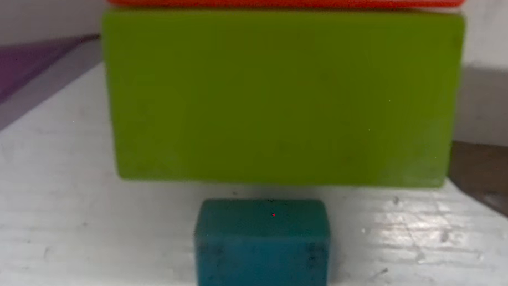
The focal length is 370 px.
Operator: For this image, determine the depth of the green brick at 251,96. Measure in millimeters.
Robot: Relative to the camera, the green brick at 251,96 sits at a depth of 65 mm.
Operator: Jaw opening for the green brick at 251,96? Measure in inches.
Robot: The green brick at 251,96 has a width of 1.1 in.
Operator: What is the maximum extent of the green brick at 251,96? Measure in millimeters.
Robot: End to end, the green brick at 251,96 spans about 60 mm.
